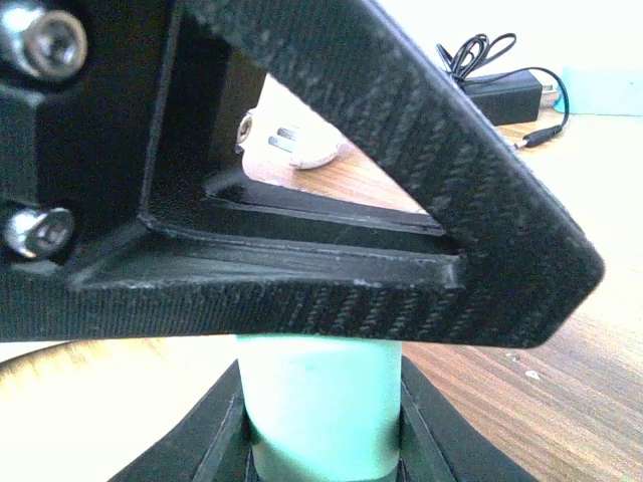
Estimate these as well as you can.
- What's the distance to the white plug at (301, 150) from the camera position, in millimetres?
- About 260 mm.
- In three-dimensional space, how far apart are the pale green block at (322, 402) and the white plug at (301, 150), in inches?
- I get 8.5 in.
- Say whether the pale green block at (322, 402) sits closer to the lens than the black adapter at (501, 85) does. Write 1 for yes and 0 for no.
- 1
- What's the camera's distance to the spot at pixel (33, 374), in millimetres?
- Estimated at 179 mm.
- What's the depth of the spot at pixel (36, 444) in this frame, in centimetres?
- Around 15.1 cm.
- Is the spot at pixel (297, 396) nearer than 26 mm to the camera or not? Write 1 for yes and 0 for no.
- 0
